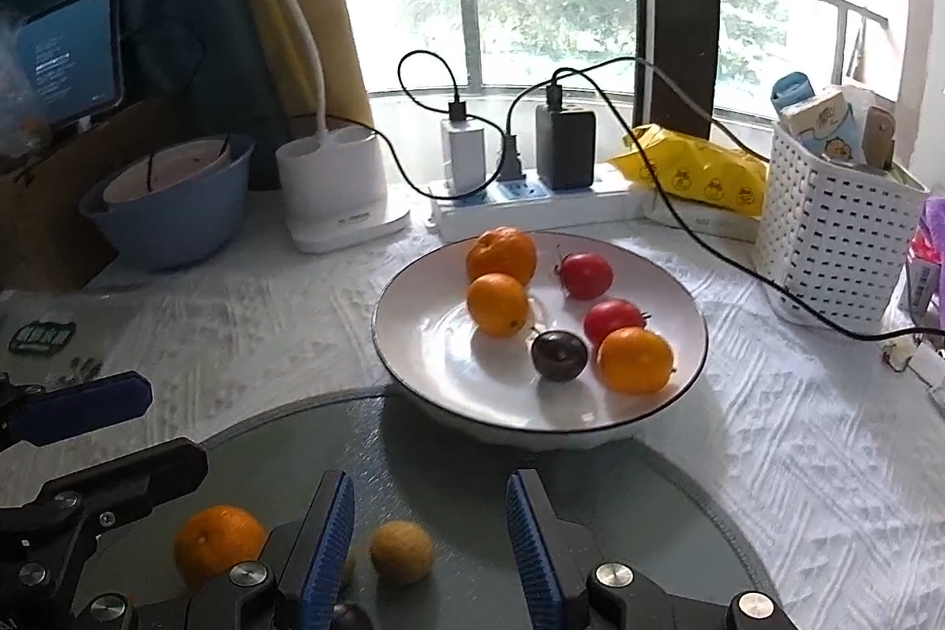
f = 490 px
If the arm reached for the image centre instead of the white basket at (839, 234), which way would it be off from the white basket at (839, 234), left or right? Left.
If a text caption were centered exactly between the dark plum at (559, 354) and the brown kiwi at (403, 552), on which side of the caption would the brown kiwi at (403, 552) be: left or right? Left.
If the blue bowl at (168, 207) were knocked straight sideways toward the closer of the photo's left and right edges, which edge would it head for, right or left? Left.
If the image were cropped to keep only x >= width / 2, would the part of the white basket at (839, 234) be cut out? No.
